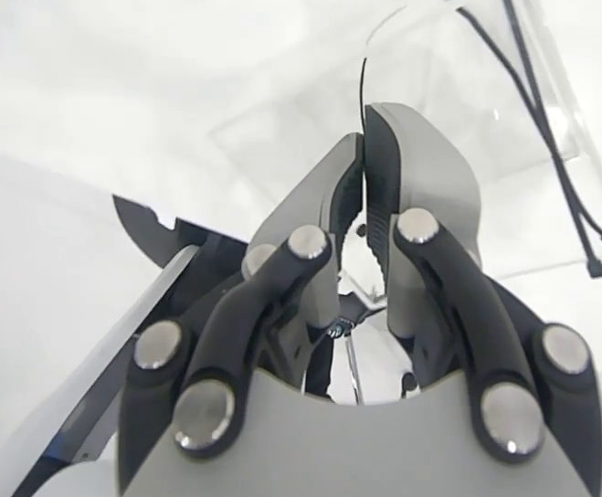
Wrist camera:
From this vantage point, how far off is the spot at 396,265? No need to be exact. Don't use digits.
Eight centimetres.

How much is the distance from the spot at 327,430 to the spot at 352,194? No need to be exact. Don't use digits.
Five centimetres.

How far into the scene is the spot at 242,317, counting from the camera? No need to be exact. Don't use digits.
Eight centimetres.

